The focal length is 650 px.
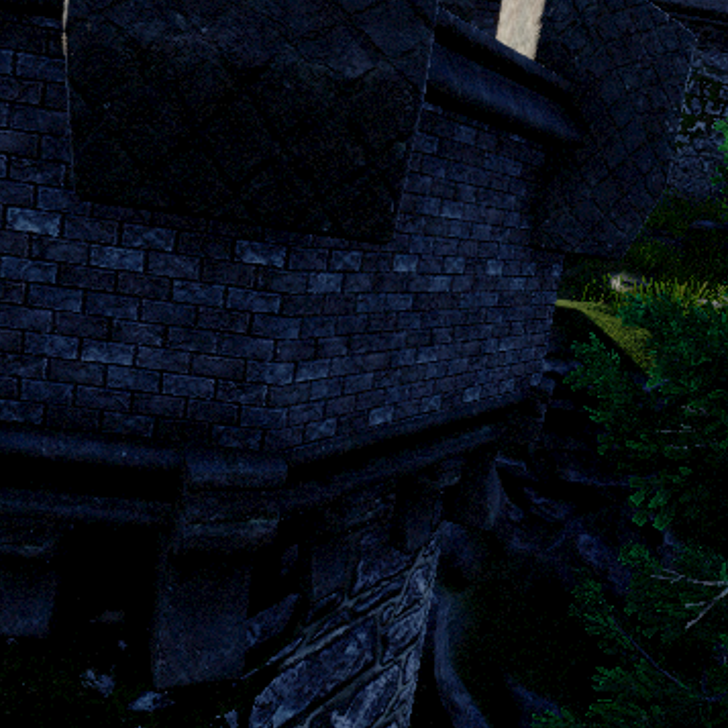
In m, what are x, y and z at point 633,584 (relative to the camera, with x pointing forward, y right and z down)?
(7.67, 3.01, 2.41)

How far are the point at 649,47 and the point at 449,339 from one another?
2722 mm

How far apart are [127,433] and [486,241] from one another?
267 centimetres

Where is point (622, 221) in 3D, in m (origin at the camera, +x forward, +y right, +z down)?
(5.03, 2.03, -1.14)

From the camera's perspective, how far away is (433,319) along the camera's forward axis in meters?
4.31

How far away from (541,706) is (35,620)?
10.7 metres

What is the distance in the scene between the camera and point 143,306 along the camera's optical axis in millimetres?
3249

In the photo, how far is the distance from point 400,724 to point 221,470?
4570 mm

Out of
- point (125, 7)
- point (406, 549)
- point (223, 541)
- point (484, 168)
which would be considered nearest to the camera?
point (125, 7)

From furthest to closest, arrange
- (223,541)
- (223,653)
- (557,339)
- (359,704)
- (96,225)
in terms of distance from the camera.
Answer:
(557,339) → (359,704) → (223,653) → (223,541) → (96,225)

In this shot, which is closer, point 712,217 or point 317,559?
point 317,559

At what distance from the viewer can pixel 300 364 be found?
348 centimetres

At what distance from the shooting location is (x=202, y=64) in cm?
235

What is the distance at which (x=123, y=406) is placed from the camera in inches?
133

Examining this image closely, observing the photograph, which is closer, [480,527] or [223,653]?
[223,653]

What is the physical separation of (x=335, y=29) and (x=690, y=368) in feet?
11.0

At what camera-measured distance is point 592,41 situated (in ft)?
15.3

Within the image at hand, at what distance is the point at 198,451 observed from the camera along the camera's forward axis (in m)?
3.35

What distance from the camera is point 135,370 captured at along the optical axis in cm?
333

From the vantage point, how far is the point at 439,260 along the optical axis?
13.7 feet

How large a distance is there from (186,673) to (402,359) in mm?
2124

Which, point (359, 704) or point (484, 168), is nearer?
point (484, 168)

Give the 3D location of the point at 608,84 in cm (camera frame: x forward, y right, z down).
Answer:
(475, 186, -214)
